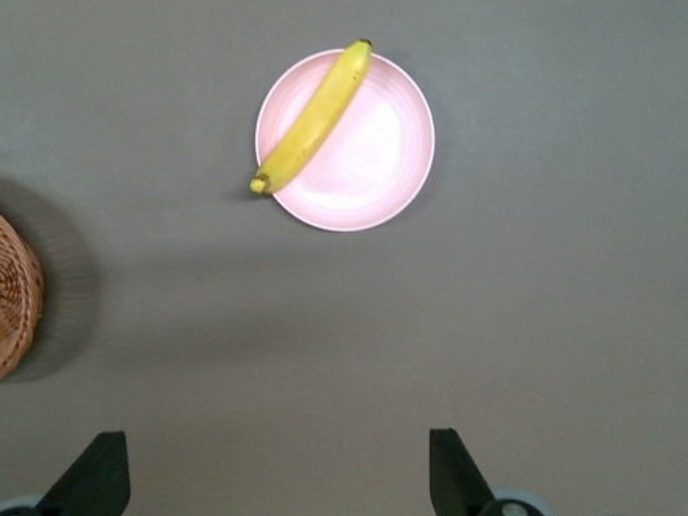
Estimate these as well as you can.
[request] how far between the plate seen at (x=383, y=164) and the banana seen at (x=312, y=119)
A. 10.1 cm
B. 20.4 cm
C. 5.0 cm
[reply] A. 10.1 cm
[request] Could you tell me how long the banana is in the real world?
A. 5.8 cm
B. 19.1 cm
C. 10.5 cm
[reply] B. 19.1 cm
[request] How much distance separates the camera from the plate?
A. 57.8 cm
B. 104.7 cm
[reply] A. 57.8 cm
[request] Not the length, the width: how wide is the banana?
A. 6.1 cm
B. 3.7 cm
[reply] B. 3.7 cm
